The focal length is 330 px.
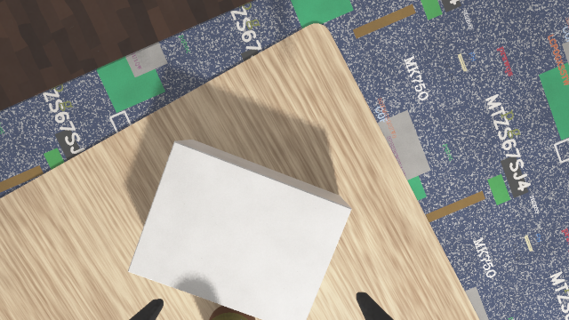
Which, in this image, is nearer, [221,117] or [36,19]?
[221,117]

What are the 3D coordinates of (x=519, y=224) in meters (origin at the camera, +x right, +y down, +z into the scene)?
(0.206, 0.056, 0.286)

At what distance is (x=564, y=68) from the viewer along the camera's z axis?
0.901 feet

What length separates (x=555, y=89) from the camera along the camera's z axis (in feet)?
0.905

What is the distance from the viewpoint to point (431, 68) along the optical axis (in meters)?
0.273

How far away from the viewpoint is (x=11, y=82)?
3.130 feet

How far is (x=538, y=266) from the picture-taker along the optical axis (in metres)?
0.289

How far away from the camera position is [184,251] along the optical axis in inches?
9.07

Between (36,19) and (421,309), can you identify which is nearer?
(421,309)

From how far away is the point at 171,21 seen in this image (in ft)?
3.107

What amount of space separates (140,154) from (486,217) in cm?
30.2

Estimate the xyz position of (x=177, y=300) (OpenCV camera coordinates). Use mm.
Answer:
(-93, 123, 284)

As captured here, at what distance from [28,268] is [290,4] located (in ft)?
1.030

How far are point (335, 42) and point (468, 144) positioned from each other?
0.142 metres

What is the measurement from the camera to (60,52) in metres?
0.949

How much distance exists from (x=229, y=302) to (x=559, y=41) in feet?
1.111

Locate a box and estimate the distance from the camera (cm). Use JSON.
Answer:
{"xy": [239, 233], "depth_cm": 23.0}
